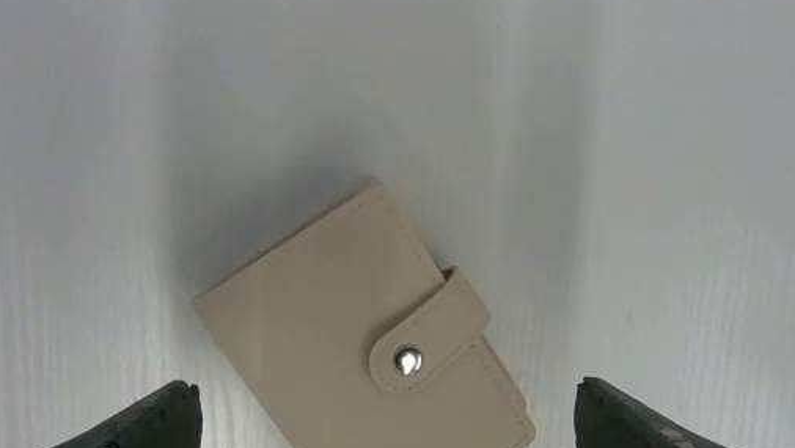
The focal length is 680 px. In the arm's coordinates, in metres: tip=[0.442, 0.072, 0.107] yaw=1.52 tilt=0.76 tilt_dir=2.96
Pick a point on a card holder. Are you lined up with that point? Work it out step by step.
Card holder: at (343, 324)
Spot straight below the gripper: (357, 336)
Error right in the image ≈ -0.005 m
Error up in the image ≈ 0.004 m
Image right, in the arm's axes = (cos(yaw), sin(yaw)) = (cos(1.52), sin(1.52)) = (0.051, 0.999)
Image up, in the arm's axes = (-sin(yaw), cos(yaw)) = (-0.999, 0.051)
Move = error right × image right + error up × image up = -0.005 × (0.051, 0.999) + 0.004 × (-0.999, 0.051) = (-0.004, -0.005) m
Target = tip + move = (0.442, 0.072) + (-0.004, -0.005) = (0.438, 0.067) m
Length of the move = √((-0.004)² + (-0.005)²) = 0.006 m
Lined up (within 0.02 m)? 0.006 < 0.02, so yes
